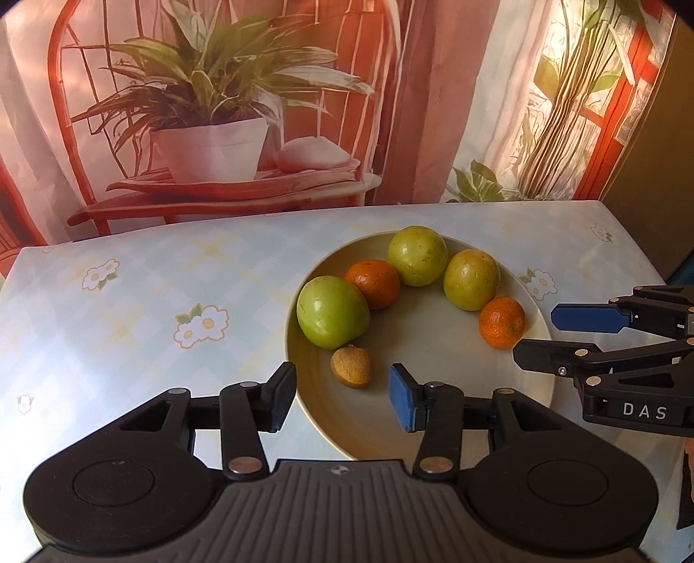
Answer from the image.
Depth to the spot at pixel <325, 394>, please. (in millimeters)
Its depth is about 195 mm.
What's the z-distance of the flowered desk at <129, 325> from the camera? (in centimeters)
The flowered desk at <129, 325> sits about 22.5 cm away.
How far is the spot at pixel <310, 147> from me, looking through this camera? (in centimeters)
Depth: 35.8 cm.
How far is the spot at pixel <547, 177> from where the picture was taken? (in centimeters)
Estimated at 45.0 cm.
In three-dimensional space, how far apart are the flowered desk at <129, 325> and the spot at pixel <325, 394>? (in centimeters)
Somewhere around 17.0 cm.
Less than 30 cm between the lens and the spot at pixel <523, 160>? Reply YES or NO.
NO
